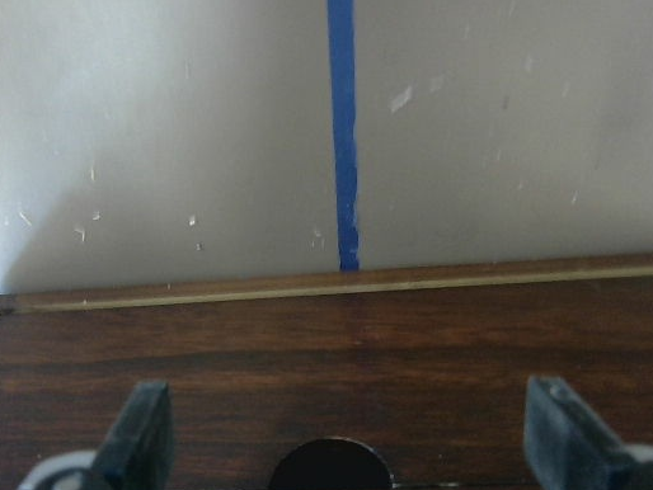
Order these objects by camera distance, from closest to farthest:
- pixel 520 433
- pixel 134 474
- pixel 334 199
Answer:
1. pixel 134 474
2. pixel 520 433
3. pixel 334 199

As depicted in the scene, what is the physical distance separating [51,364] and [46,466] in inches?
2.40

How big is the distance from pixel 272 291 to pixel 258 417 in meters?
0.073

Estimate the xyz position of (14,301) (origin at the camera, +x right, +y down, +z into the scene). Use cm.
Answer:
(-15.2, 2.8, 28.5)

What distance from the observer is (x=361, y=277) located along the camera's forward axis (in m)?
0.280

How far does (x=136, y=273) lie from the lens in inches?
11.25

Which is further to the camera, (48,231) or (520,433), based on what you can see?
(48,231)

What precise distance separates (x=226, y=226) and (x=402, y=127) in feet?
0.298

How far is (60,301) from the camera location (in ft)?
0.922

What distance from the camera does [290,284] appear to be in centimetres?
28.0

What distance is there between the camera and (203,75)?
0.769 feet

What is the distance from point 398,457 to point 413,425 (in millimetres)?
15

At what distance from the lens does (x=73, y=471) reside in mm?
100

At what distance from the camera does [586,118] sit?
0.242 metres

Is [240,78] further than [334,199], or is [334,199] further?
[334,199]

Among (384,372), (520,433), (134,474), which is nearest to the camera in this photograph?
(134,474)

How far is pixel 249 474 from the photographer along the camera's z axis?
0.196 m

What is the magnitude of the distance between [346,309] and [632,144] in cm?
13.7

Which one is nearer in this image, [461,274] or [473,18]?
[473,18]

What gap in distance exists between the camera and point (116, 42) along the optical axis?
228 mm

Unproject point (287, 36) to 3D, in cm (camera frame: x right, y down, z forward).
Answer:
(-1.5, -8.0, 22.6)

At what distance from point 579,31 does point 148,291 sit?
0.216 meters

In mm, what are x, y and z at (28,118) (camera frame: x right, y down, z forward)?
(-125, -53, 245)
